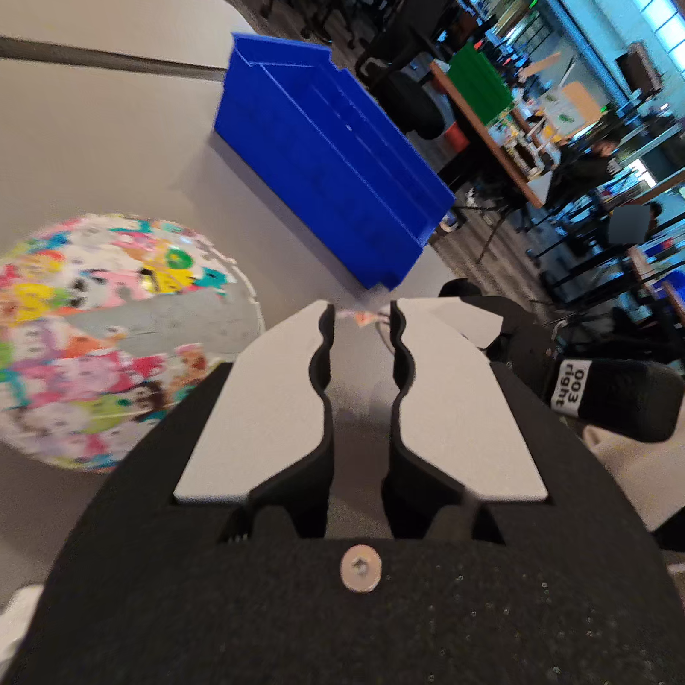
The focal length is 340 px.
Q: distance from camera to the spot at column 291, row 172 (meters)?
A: 0.388m.
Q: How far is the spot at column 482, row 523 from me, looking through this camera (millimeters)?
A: 62mm.
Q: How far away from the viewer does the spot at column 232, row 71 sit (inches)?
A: 13.6in.
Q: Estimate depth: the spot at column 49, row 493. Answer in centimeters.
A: 19.9cm.
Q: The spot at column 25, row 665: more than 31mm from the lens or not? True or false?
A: True.
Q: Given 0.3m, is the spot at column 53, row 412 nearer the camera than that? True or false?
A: True.
